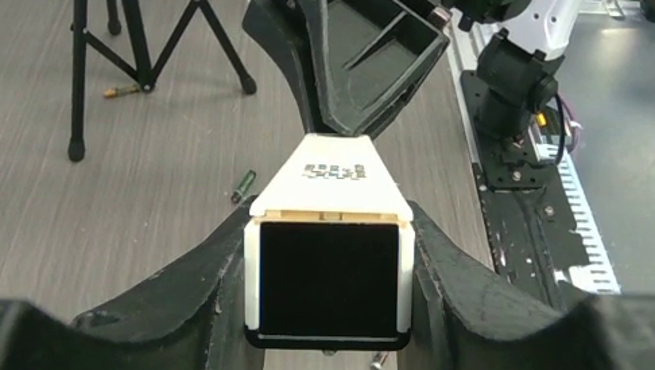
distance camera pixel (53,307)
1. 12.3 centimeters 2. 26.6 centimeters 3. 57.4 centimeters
3
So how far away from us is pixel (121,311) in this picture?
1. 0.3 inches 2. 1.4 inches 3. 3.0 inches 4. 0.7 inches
3
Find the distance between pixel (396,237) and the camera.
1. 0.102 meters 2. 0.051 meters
1
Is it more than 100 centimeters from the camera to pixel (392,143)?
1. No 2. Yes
1
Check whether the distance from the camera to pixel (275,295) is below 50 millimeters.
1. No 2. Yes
1
